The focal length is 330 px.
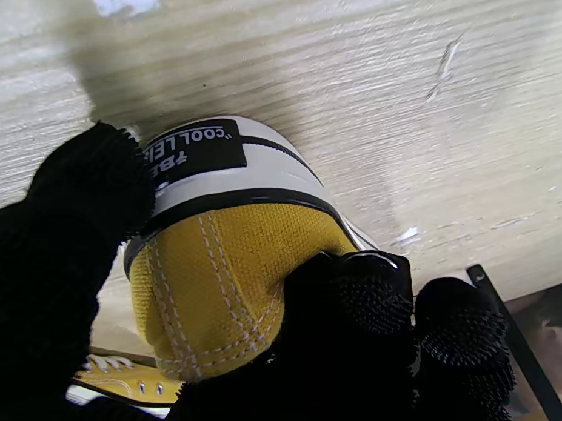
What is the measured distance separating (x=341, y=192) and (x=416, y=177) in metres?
0.038

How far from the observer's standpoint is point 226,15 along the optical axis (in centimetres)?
7.5

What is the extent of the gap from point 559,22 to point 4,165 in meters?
0.167

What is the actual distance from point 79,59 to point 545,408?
0.355 m

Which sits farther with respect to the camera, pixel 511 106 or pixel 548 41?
pixel 511 106

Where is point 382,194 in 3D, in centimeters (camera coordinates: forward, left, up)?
(16.0, -5.0, 0.8)

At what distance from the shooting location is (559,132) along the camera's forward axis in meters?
0.154

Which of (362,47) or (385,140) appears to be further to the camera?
(385,140)

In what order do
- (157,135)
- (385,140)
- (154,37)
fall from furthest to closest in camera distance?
(385,140) > (157,135) > (154,37)

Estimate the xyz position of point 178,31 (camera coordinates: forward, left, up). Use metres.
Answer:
(0.076, 0.023, 0.040)

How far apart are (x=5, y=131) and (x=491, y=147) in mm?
177

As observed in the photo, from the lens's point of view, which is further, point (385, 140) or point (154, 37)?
point (385, 140)

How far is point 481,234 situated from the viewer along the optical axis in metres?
0.244

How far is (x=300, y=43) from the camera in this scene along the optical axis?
0.085 metres

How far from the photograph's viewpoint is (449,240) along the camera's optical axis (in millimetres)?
237

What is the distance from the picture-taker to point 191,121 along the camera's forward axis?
97 mm

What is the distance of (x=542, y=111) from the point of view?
13.5 cm

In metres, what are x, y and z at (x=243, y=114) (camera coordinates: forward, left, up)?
(0.100, 0.011, 0.028)

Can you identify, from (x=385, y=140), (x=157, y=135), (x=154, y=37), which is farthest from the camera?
(x=385, y=140)

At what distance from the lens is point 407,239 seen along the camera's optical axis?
0.217 meters

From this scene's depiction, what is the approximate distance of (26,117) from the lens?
0.083 meters

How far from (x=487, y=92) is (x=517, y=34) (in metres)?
0.022

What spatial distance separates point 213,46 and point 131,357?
0.239 meters
